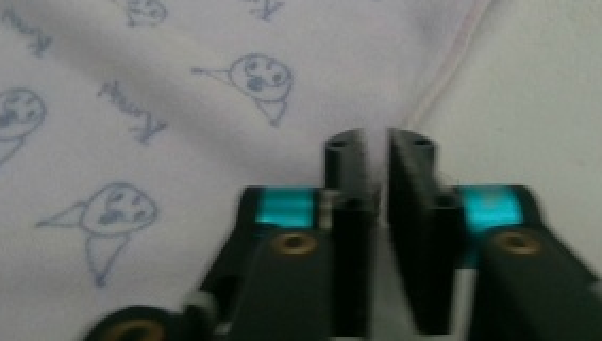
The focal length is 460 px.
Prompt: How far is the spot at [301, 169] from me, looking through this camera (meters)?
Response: 0.106 m

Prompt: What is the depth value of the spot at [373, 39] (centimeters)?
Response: 13.3 cm

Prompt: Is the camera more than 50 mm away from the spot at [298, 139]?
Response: yes

